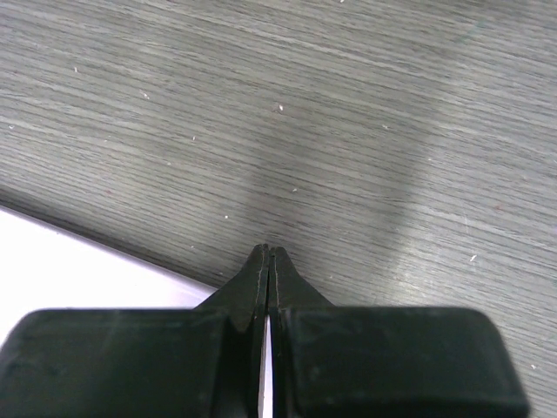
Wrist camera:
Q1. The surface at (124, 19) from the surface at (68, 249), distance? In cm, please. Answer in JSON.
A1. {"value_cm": 10.7}

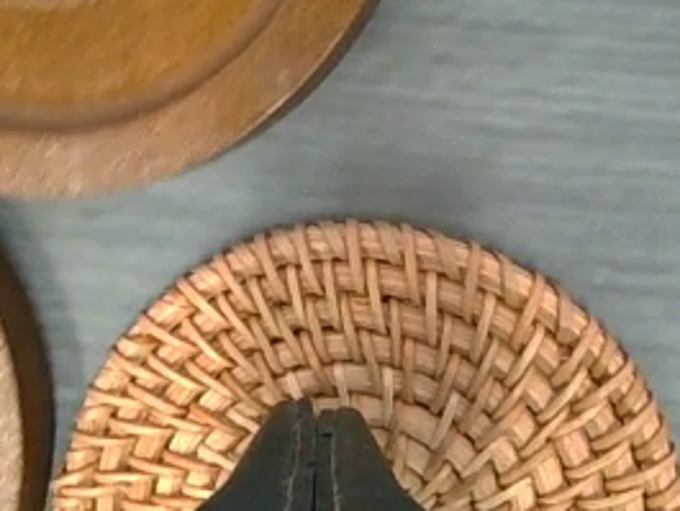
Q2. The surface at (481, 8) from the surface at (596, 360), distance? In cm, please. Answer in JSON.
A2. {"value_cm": 5.2}

